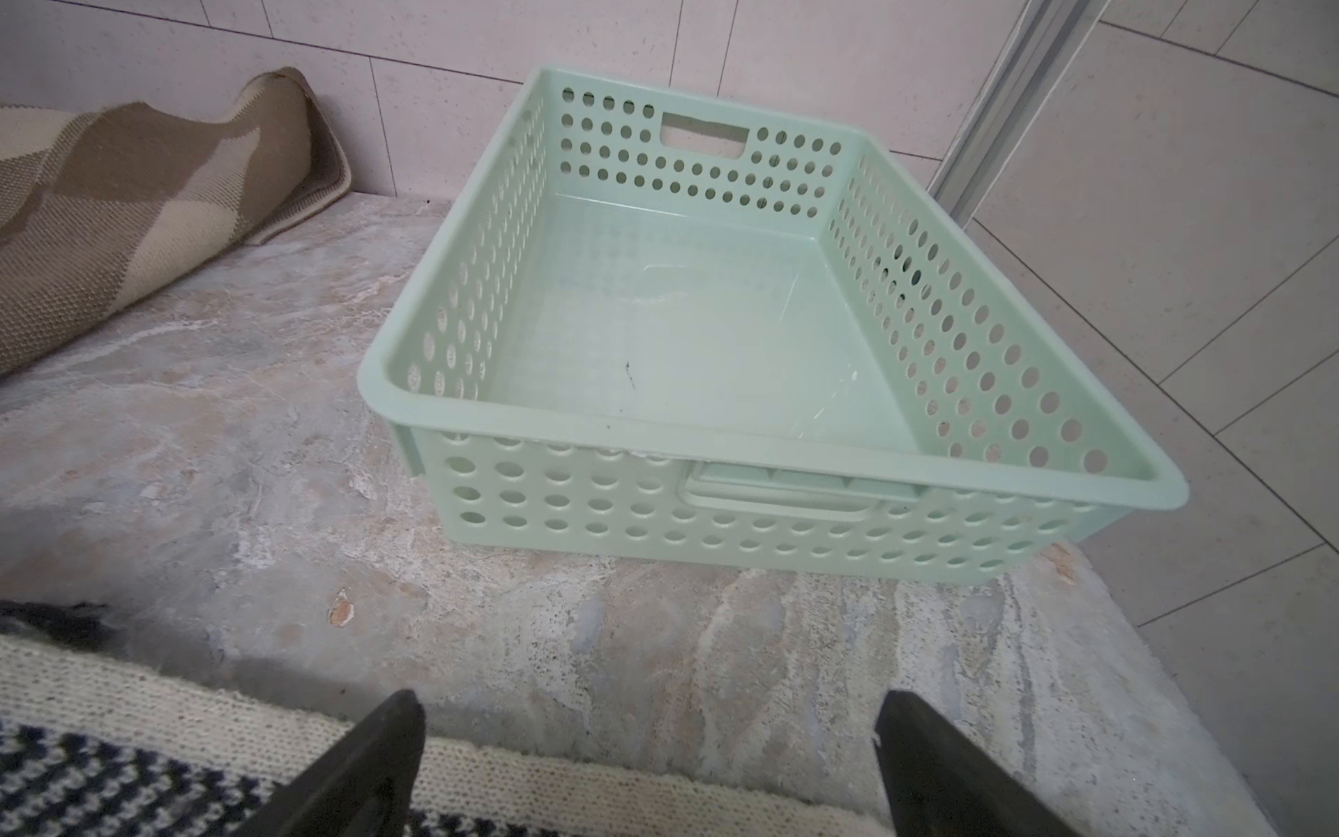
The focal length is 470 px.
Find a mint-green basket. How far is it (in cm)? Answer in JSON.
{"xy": [708, 356], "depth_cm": 28.3}
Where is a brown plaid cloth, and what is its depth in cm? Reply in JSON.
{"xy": [132, 190], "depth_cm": 26.7}
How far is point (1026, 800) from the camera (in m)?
0.064
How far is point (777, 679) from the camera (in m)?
0.174
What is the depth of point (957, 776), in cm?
7.0
